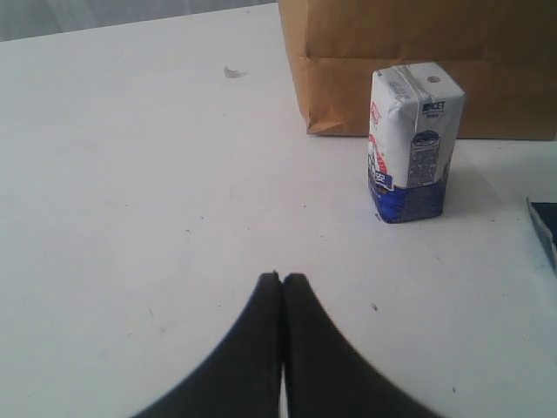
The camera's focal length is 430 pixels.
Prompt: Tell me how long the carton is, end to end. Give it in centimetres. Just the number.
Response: 9.7

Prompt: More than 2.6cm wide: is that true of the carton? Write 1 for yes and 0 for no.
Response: 1

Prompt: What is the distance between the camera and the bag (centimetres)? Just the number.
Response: 27.7

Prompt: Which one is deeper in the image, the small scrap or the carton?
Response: small scrap

